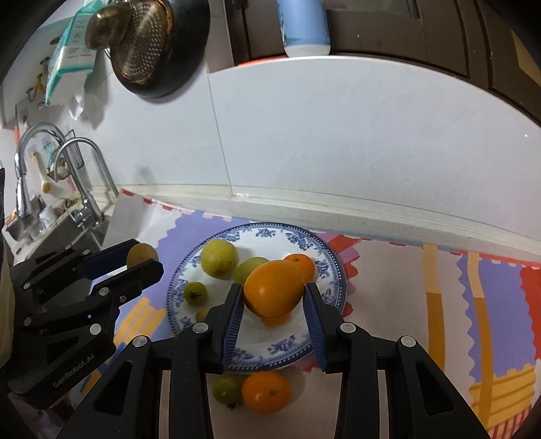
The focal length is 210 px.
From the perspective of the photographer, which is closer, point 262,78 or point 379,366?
point 379,366

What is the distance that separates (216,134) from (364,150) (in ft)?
0.69

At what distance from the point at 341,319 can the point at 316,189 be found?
0.737 feet

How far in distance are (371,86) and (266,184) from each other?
0.665 feet

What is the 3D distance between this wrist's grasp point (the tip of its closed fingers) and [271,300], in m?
0.02

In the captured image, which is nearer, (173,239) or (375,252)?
(375,252)

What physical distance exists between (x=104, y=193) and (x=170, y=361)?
28.55 inches

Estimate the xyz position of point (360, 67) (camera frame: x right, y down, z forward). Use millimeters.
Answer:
(93, -177, 156)

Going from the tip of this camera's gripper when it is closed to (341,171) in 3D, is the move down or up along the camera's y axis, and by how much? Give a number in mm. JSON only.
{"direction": "up", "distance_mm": 115}

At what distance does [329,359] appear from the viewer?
6.4 centimetres

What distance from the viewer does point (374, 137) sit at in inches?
8.08

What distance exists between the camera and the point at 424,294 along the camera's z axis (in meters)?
0.20

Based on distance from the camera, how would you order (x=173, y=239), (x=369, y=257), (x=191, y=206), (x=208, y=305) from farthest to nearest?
(x=191, y=206) → (x=173, y=239) → (x=369, y=257) → (x=208, y=305)

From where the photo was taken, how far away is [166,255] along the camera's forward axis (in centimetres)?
31.0

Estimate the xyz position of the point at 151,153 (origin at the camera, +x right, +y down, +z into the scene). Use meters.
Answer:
(-0.246, -0.160, 0.348)

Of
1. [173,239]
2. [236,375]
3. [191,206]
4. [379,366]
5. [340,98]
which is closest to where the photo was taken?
[379,366]

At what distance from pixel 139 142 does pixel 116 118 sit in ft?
0.34

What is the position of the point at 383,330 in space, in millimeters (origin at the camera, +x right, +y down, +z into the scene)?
(116, 104, 181)

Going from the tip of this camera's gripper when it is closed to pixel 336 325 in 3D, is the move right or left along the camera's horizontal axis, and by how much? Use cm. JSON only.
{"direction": "right", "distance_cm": 2.5}

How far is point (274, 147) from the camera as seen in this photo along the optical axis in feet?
0.86

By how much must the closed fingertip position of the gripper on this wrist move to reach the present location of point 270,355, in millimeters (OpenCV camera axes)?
(-4, 78, 41)

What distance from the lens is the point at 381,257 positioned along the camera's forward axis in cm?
25.2

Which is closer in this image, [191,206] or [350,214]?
[350,214]

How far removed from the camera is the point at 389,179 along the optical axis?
0.753 ft

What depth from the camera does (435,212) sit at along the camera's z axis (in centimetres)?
22.6

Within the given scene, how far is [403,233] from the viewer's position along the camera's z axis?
25.0 centimetres

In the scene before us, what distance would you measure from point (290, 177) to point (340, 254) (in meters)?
0.13
